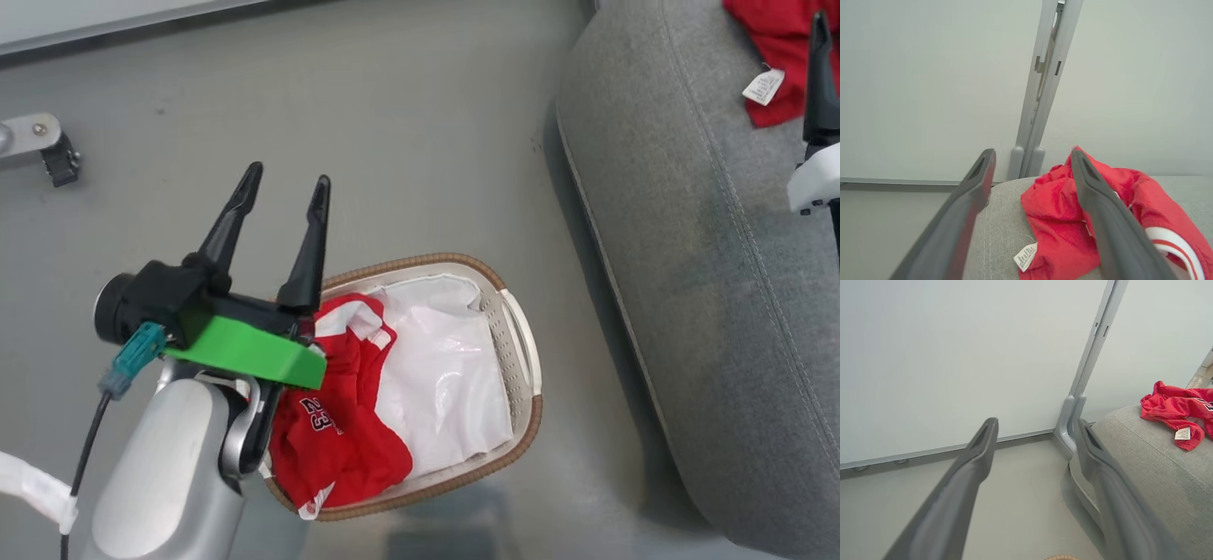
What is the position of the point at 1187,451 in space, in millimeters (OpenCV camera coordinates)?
(324, 63, 365)

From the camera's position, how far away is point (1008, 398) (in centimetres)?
60.9

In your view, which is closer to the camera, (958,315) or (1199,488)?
(1199,488)

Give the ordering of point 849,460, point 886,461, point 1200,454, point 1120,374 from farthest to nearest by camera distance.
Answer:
point 1120,374 → point 886,461 → point 849,460 → point 1200,454

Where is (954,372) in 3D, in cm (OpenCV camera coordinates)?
(-18.2, -12.2, 48.3)

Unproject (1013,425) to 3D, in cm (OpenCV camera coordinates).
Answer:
(-4.7, 2.0, 69.1)

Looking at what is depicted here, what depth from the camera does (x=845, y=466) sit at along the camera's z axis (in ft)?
1.616

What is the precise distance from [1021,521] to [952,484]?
543mm

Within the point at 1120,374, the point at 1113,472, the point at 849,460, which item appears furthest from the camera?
the point at 1120,374

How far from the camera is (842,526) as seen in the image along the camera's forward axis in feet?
1.433

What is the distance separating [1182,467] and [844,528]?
2.471ft

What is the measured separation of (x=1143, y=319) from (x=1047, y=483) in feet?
2.310

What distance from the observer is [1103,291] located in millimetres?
540

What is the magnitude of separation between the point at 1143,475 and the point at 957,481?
1.375ft

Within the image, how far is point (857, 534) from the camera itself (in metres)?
0.432

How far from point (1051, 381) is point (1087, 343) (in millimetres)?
173

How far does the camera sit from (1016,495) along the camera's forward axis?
0.608m

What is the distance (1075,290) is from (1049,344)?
0.521 feet

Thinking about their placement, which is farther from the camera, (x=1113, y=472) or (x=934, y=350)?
(x=934, y=350)

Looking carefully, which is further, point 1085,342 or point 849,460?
point 1085,342

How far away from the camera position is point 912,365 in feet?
1.406

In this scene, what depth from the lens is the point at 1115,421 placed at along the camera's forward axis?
46.5 cm

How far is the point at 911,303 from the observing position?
14.23 inches
